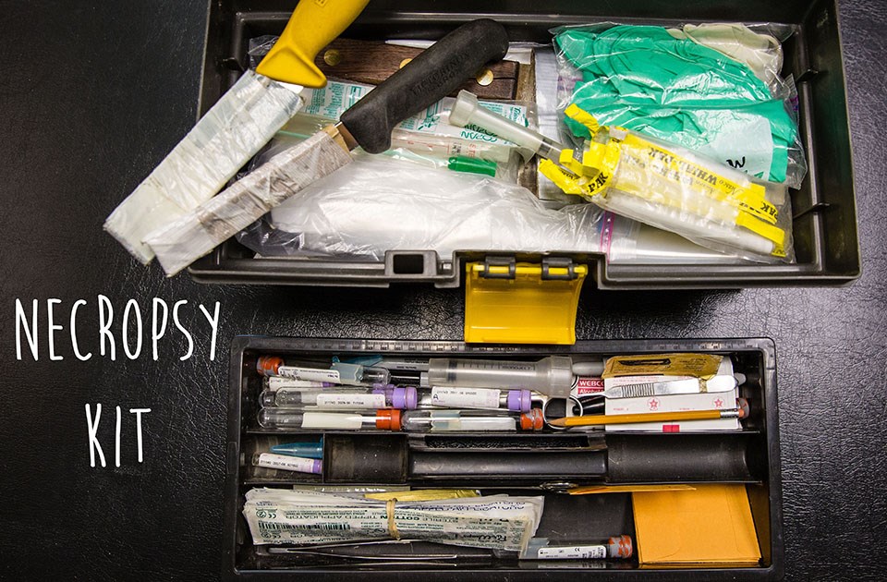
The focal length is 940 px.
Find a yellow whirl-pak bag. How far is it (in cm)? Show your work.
Pixel: (676, 192)
Endpoints: (562, 150), (791, 235)
Size in pixels = √((791 − 562)² + (235 − 150)²) = 244 px
Real size ≈ 16.4 cm
Distance = focal length × real size / size in pixels = 940 × 16.4 / 244 = 63.2 cm
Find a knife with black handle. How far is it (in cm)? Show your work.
Pixel: (331, 143)
Endpoints: (159, 260), (503, 27)
Size in pixels = √((503 − 159)² + (260 − 27)²) = 415 px
Real size ≈ 27.5 cm
Distance = focal length × real size / size in pixels = 940 × 27.5 / 415 = 62.3 cm
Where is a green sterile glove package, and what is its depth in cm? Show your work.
Pixel: (687, 90)
Endpoints: (556, 50), (796, 126)
Size in pixels = √((796 − 556)² + (126 − 50)²) = 252 px
Real size ≈ 17.6 cm
Distance = focal length × real size / size in pixels = 940 × 17.6 / 252 = 65.7 cm
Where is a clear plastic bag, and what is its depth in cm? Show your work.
Pixel: (429, 215)
Endpoints: (243, 232), (637, 226)
Size in pixels = √((637 − 243)² + (232 − 226)²) = 394 px
Real size ≈ 27.7 cm
Distance = focal length × real size / size in pixels = 940 × 27.7 / 394 = 66.1 cm
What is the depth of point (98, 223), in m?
0.771
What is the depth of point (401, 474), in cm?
70.0
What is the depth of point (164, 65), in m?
0.788
